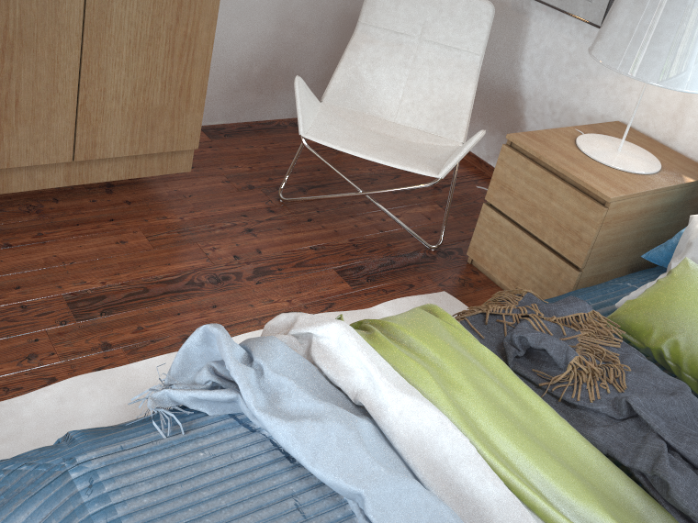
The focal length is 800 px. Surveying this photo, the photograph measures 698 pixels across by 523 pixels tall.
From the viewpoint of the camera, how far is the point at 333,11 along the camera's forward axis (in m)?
3.46

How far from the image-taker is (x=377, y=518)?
145cm

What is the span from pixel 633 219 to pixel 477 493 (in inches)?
51.3

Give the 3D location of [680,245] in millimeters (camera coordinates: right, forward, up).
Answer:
(975, 2443, 54)

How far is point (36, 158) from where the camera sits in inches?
93.7

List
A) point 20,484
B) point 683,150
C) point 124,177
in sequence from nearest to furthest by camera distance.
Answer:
point 20,484, point 124,177, point 683,150

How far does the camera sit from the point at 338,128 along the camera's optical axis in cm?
292

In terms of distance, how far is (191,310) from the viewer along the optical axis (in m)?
2.36

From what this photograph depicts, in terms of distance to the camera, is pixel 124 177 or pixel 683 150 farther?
pixel 683 150

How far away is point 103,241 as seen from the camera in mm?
2539

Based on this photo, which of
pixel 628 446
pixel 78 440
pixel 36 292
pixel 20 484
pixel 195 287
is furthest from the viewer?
pixel 195 287

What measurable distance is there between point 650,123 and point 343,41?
1392 millimetres

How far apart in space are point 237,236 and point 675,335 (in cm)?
139

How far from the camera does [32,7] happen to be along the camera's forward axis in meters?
2.11

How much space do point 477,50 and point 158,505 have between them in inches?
87.4

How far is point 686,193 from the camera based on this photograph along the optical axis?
266cm

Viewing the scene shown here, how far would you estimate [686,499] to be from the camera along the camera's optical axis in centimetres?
156

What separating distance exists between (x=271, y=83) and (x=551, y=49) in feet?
3.94

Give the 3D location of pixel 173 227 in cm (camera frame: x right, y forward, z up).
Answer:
(-60, 270, 12)

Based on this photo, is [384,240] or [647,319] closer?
[647,319]

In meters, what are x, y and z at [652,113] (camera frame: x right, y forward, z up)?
(1.10, 2.92, 0.54)

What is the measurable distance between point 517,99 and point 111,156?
1750 millimetres

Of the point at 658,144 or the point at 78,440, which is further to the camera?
the point at 658,144
